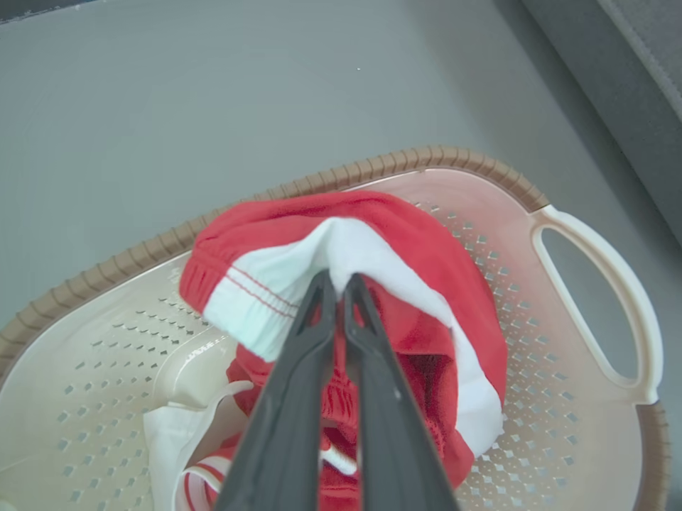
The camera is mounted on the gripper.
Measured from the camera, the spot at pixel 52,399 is 145mm away.
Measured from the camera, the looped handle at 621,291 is 171mm away.
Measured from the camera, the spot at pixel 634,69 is 298mm away.
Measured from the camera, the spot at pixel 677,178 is 304mm away.
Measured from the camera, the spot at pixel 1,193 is 280mm away.
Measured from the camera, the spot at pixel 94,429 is 183mm away.
